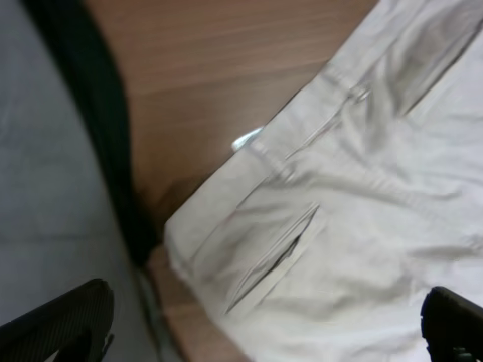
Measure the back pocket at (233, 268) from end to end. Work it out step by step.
Real size: about 12.8 cm
Edges: (204, 302), (287, 209)
Size in the image = sqrt((287 - 204)^2 + (302 - 209)^2) = 125 px
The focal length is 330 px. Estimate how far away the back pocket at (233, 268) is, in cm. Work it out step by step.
Depth = focal length * real size / size in the image = 330 * 12.8 / 125 = 33.8 cm
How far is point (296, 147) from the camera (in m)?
0.335
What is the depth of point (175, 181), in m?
0.324
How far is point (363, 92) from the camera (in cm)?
33.9
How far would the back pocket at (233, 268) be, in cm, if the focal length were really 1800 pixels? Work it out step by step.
Depth = focal length * real size / size in the image = 1800 * 12.8 / 125 = 184.3 cm
